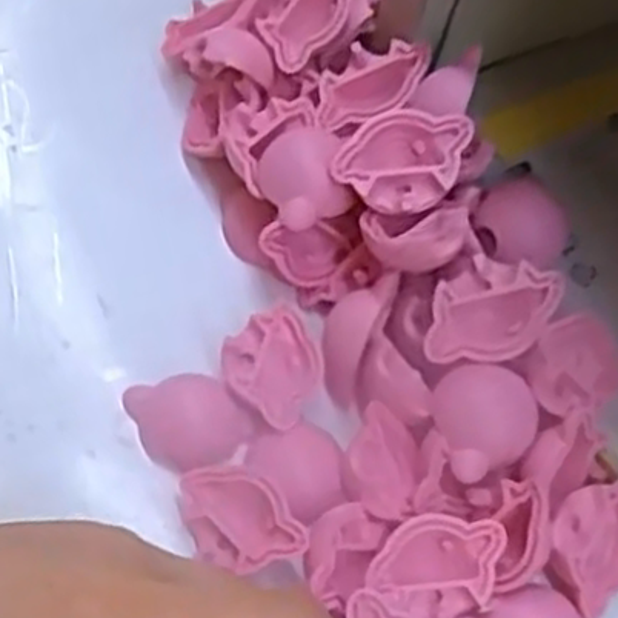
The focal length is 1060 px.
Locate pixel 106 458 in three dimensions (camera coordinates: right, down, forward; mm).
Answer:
(-57, 42, 293)

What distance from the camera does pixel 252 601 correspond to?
217 millimetres

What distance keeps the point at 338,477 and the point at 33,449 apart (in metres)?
0.086

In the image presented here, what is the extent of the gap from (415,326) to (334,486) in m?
0.053

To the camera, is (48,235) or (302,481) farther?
(48,235)

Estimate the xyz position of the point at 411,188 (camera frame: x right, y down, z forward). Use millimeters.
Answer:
(27, -32, 295)

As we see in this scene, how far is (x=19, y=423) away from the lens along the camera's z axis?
293mm

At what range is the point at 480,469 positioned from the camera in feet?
0.927

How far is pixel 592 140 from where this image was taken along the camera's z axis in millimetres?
347

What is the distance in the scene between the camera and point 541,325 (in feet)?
0.954

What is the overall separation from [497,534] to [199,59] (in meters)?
0.166

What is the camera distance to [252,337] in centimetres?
30.0

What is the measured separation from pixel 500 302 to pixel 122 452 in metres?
0.111

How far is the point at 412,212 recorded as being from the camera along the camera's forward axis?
0.295 metres

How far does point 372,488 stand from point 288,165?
0.094 m

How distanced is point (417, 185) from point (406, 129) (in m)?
0.017

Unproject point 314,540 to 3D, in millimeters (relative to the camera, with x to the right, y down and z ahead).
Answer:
(1, 59, 266)

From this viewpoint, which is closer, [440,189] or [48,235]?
[440,189]

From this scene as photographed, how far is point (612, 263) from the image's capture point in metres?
0.327

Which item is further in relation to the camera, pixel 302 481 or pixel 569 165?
pixel 569 165

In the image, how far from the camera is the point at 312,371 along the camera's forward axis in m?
0.299
